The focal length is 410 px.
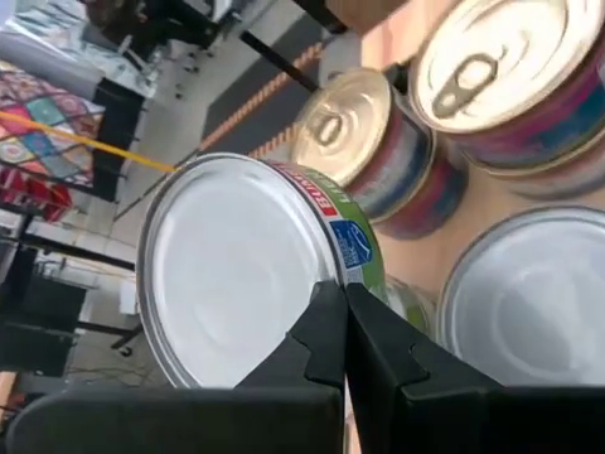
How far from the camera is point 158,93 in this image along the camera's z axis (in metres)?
5.181

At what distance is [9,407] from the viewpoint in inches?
74.27

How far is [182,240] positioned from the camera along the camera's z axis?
15.3 centimetres

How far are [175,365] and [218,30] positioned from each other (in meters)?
4.100

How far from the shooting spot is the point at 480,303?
15.3 centimetres

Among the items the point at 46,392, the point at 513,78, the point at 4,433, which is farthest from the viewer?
the point at 46,392

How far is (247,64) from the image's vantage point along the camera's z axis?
309.2cm

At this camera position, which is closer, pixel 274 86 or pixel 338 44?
pixel 338 44

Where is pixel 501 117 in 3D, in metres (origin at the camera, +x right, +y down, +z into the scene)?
(0.078, -0.043, 0.158)

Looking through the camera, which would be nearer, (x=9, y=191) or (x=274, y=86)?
(x=274, y=86)

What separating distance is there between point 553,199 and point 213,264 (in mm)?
172

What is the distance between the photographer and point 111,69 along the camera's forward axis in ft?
16.567

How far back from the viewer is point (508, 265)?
0.150 meters

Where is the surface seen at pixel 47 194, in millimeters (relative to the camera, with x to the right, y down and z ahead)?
(-2938, -370, 4730)

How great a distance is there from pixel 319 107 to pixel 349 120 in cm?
3.4

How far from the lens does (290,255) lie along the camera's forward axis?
11.8 cm

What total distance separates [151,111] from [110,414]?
5638mm
